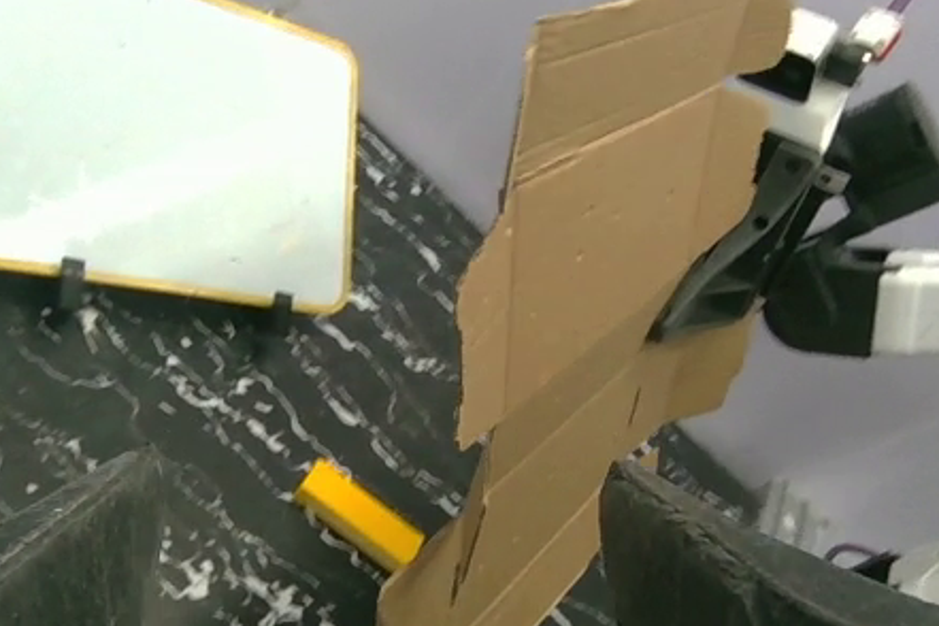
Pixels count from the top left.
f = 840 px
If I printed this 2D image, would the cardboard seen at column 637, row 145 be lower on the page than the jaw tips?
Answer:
No.
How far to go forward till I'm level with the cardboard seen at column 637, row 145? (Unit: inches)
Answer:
~7 in.
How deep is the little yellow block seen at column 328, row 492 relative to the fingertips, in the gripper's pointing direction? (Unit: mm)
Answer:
~201 mm.
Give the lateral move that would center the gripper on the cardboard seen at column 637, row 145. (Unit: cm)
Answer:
Right 10 cm.
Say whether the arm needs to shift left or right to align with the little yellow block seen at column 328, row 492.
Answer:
Left.
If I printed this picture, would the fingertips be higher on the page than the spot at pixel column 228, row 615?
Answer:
Yes.
